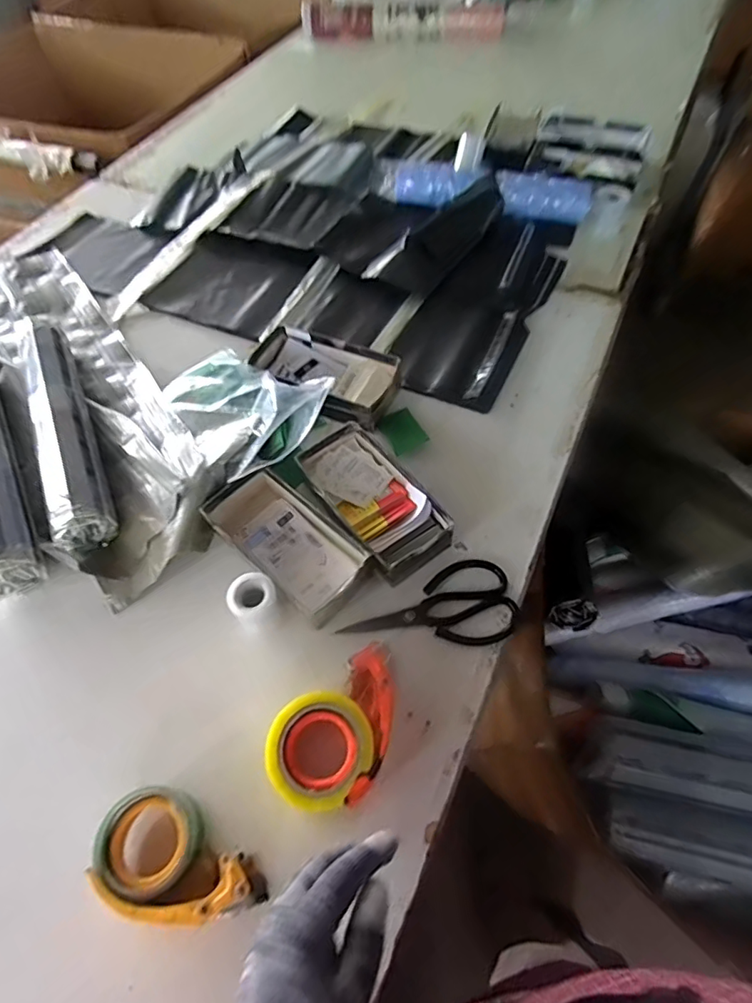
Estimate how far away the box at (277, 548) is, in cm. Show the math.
Edge pixels: (231, 484), (350, 599)
Real span: about 21.5 cm
Apparent span = sqrt((350 - 231)^2 + (599 - 484)^2) = 165 px
Focal length: about 530 px
Distance from the camera = focal length * real span / apparent span = 530 * 21.5 / 165 = 69.1 cm
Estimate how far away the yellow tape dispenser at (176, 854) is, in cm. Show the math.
Edge pixels: (85, 874), (264, 874)
Real span: about 16.9 cm
Apparent span = 264 - 85 = 179 px
Distance from the camera = focal length * real span / apparent span = 530 * 16.9 / 179 = 50.0 cm
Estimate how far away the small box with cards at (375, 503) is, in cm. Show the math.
Edge pixels: (324, 438), (429, 562)
Real span: about 21.7 cm
Apparent span = sqrt((429 - 324)^2 + (562 - 438)^2) = 162 px
Distance from the camera = focal length * real span / apparent span = 530 * 21.7 / 162 = 71.0 cm
